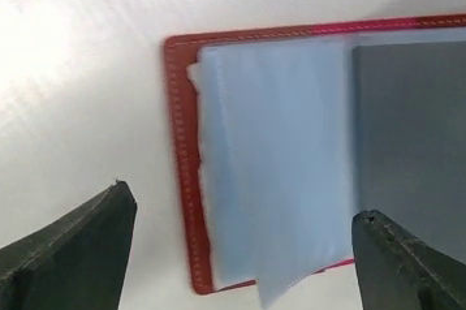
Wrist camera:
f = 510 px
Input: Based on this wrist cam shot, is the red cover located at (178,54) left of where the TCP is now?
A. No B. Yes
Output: B.
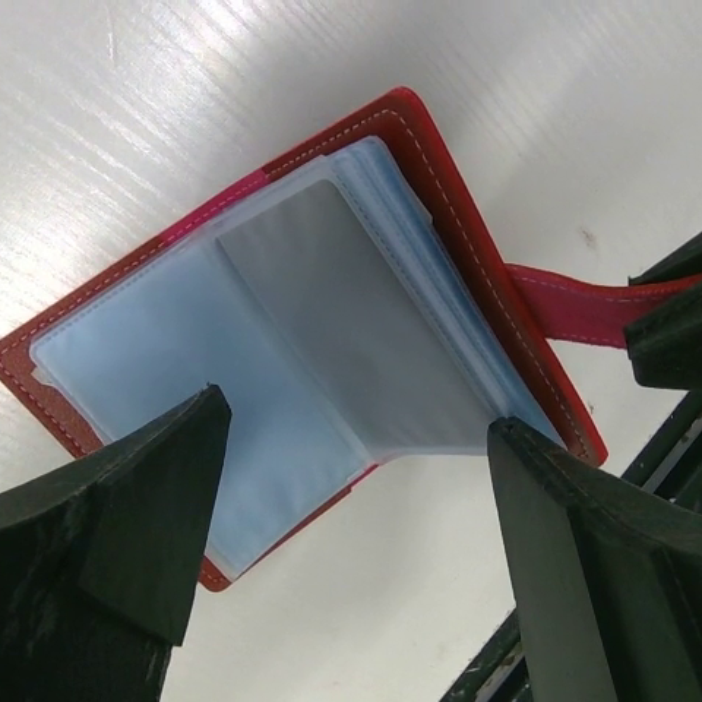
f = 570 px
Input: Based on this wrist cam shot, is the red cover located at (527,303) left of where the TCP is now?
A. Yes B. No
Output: B.
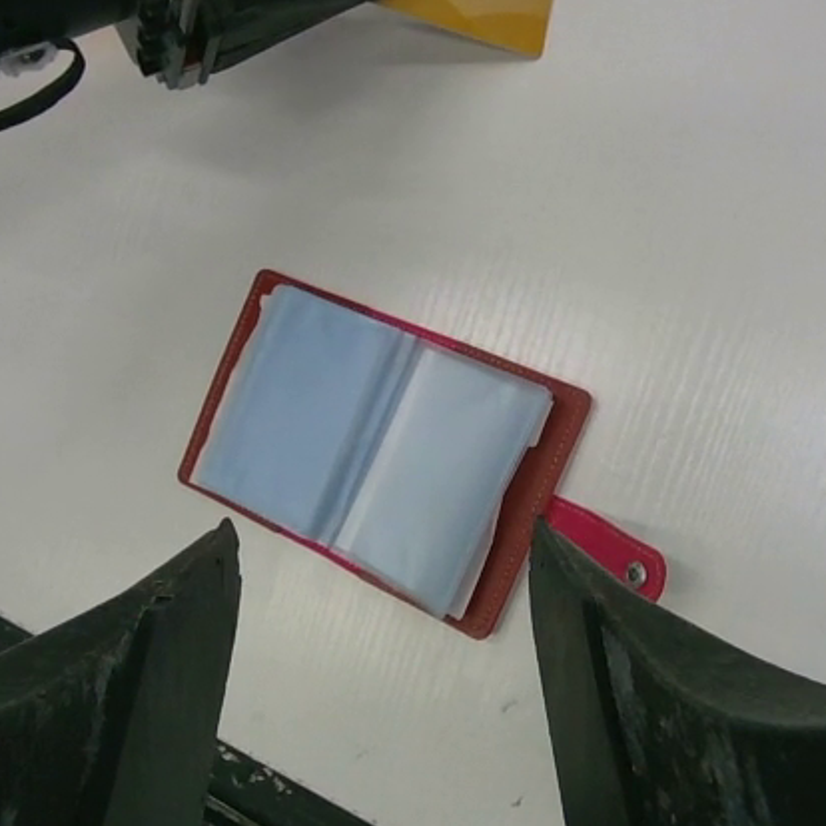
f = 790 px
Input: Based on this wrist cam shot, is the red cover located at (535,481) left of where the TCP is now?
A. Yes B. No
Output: B.
